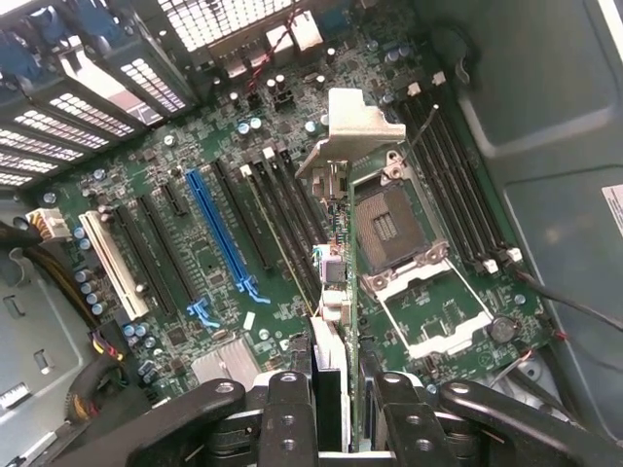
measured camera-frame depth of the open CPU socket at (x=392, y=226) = 11.6 in
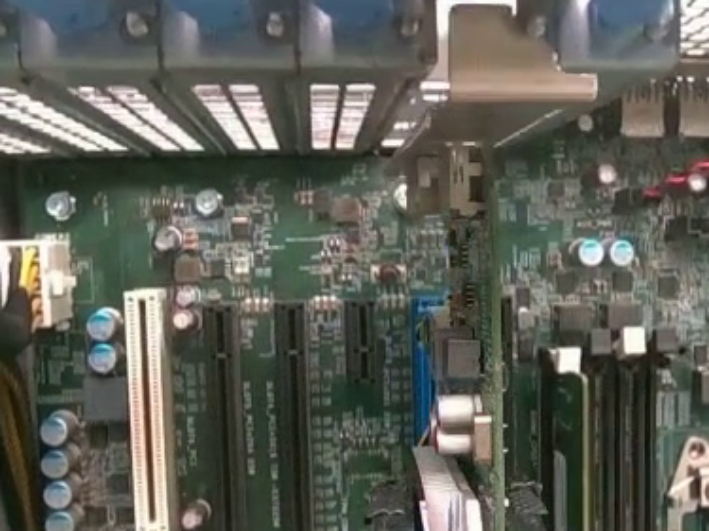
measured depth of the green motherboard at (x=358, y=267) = 8.9 in
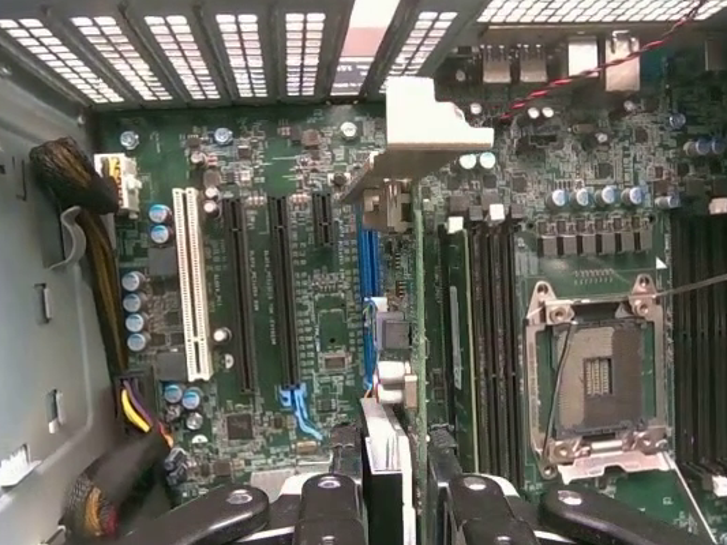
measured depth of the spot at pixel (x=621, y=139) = 10.8 in
